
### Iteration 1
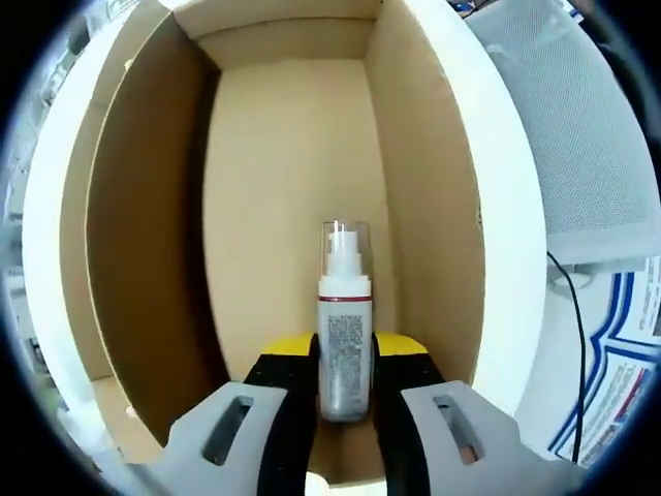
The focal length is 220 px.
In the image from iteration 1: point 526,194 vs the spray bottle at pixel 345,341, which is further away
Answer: point 526,194
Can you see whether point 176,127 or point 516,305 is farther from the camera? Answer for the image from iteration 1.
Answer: point 516,305

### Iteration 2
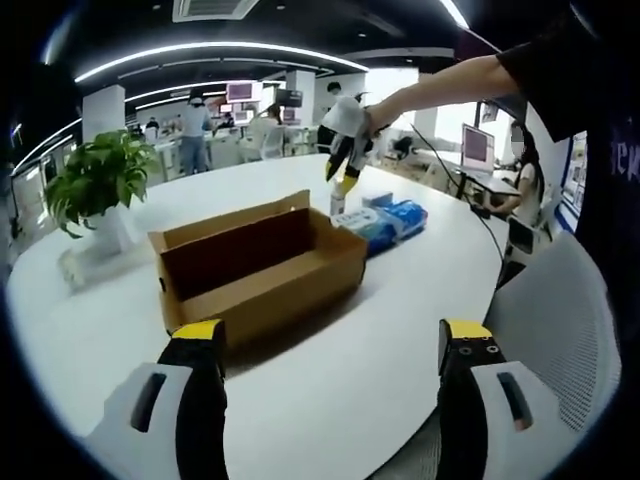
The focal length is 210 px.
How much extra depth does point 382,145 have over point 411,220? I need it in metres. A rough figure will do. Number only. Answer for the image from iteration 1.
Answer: 0.03
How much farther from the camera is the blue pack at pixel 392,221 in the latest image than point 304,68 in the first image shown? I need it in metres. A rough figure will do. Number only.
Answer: 0.34
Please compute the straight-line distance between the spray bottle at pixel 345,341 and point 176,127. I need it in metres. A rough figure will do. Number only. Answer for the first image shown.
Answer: 0.17
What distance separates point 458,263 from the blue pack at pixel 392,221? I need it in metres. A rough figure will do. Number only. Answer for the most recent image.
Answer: 0.19
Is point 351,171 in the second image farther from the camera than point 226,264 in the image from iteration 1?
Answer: Yep
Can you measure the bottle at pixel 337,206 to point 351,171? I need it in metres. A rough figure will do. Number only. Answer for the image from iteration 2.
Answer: 0.10
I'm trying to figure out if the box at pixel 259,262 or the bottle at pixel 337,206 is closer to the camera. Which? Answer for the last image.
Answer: box
